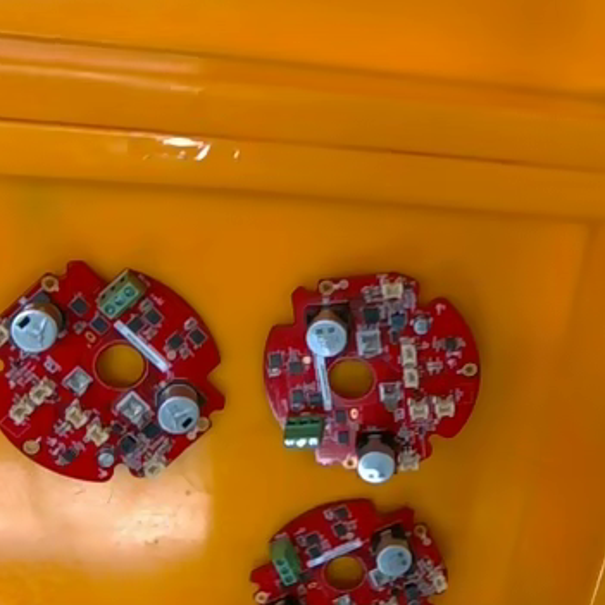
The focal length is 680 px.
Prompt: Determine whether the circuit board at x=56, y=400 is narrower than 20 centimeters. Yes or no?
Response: Yes

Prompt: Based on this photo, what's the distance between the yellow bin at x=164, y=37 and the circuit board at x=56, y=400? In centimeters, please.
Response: 14.7

